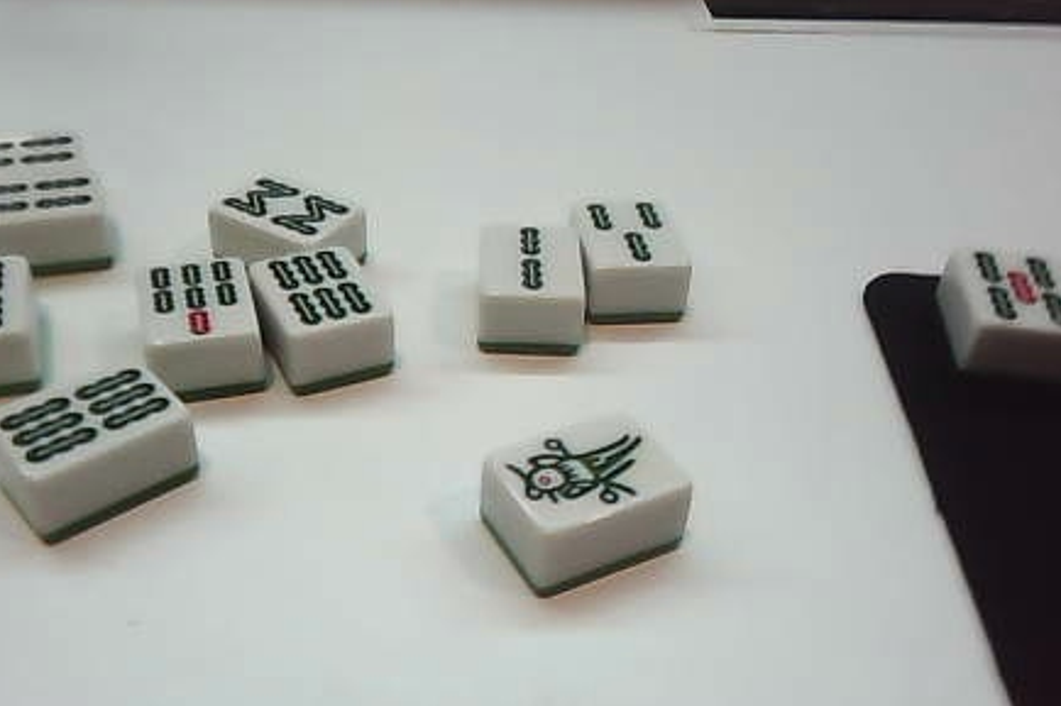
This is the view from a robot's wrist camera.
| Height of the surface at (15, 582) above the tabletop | 0.00 m |
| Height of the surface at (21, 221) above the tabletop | 0.02 m |
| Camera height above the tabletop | 0.20 m |
